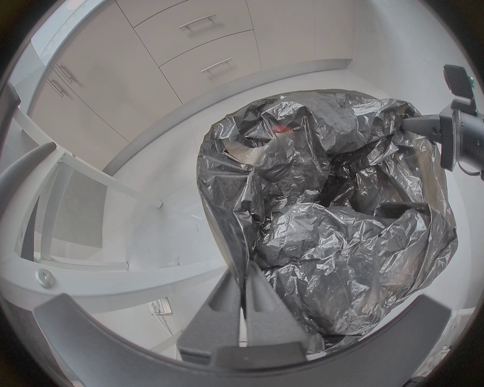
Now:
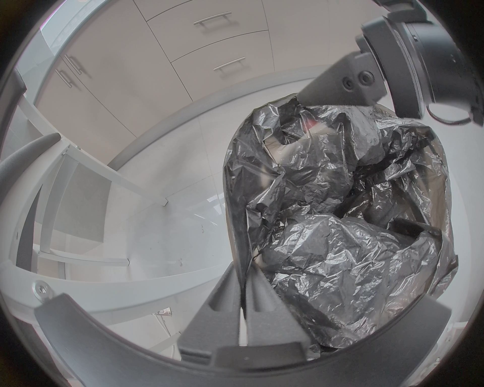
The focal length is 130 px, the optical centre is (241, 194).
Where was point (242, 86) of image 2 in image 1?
[231, 86]
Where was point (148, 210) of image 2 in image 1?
[145, 212]
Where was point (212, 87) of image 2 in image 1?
[201, 89]
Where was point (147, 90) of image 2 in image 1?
[138, 95]
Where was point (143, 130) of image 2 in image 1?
[135, 134]
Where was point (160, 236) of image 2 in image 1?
[158, 238]
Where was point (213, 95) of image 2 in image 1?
[203, 96]
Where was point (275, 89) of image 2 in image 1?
[264, 87]
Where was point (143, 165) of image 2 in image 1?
[137, 169]
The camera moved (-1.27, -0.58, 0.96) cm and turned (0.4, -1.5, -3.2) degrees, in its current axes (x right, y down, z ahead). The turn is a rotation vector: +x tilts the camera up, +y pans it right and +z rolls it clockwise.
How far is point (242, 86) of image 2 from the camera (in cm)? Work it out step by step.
Match in image 1: (231, 86)
Lens distortion: too large to triangulate
Estimated depth ≈ 59.0 cm
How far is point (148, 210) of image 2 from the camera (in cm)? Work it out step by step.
Match in image 1: (145, 212)
Lens distortion: too large to triangulate
Estimated depth ≈ 49.0 cm
